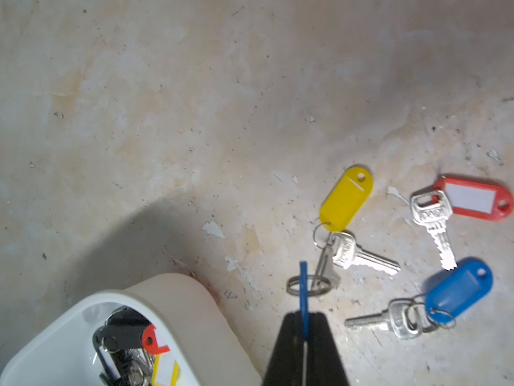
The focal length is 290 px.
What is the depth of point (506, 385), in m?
0.187
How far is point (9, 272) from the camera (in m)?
0.279
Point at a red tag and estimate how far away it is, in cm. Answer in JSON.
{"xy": [483, 199], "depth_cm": 18.4}
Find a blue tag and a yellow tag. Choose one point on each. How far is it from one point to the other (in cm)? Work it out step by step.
Blue tag: at (468, 283), depth: about 18.6 cm
Yellow tag: at (347, 198), depth: about 20.2 cm
Difference across the image: about 9.1 cm
Depth difference = 20.2 - 18.6 = 1.6 cm
Straight-line distance = sqrt(difference across the image^2 + depth difference^2) = sqrt(9.1^2 + 1.6^2) = 9.2 cm
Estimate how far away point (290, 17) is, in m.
0.209
